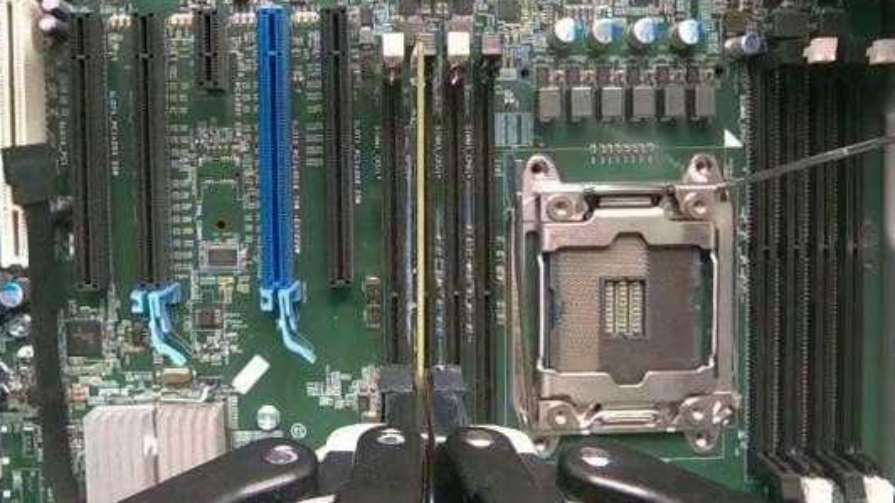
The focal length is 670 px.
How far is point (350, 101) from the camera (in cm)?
21.9
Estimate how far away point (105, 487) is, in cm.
21.5
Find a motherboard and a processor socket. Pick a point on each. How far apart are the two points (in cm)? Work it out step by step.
Motherboard: at (367, 130), depth ≈ 22.2 cm
Processor socket: at (633, 315), depth ≈ 22.3 cm
Difference across the image ≈ 10.9 cm
Depth difference = 22.3 − 22.2 = 0.1 cm
Total distance = √(difference across the image² + depth difference²) = √(10.9² + 0.1²) = 10.9 cm
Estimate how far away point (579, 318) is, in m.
0.222
